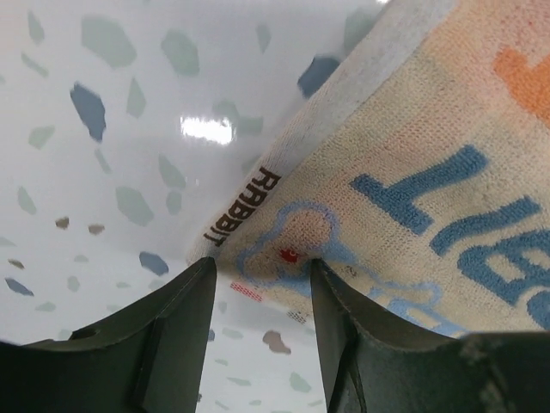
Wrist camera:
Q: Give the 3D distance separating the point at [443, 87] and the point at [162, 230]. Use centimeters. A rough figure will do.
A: 13
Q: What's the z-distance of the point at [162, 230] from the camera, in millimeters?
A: 152
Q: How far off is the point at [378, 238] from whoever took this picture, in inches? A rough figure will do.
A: 5
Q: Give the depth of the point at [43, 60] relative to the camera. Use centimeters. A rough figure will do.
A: 12
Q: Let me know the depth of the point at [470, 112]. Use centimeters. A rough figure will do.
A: 11
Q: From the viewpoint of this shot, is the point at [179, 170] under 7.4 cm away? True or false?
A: False.
